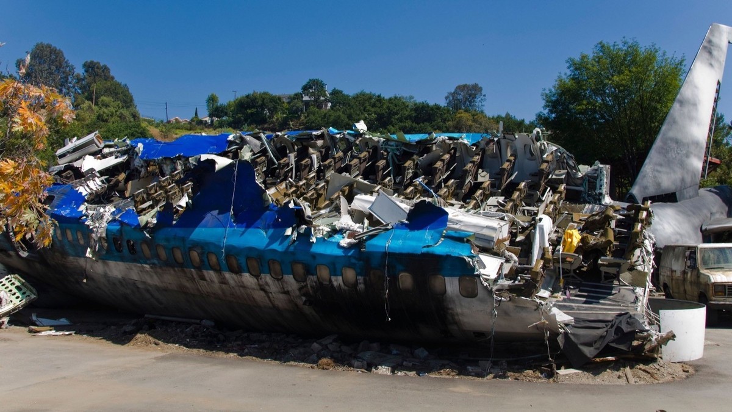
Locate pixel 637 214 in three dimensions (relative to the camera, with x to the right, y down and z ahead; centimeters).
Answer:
(704, 22, 1502)

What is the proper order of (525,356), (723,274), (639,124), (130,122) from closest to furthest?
(525,356) → (723,274) → (639,124) → (130,122)

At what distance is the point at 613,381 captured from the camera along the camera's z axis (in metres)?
11.8

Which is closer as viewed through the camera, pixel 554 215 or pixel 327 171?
pixel 554 215

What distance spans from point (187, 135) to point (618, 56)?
3222cm

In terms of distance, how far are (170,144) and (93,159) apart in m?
4.20

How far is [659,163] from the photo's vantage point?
83.7ft

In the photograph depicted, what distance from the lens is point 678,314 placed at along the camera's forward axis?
1259 centimetres

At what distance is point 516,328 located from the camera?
12805mm

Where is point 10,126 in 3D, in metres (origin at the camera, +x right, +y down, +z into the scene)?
(-9.08, -2.04, 14.75)

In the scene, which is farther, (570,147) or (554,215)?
(570,147)

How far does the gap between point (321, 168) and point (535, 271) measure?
38.6ft

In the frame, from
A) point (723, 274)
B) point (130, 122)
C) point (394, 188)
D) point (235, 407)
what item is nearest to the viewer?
point (235, 407)

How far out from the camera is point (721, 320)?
17.3 m

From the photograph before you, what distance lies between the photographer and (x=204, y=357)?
15.7m

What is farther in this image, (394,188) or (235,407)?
(394,188)

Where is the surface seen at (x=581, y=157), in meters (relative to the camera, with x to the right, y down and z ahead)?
(17.04, -3.87, 45.81)

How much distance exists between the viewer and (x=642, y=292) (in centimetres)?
1354

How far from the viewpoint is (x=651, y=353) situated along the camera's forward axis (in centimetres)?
1234

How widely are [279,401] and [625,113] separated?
3899 cm

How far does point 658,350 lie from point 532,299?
296 centimetres

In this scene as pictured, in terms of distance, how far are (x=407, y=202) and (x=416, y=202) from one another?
2.27 m

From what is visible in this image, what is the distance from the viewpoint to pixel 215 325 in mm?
18641
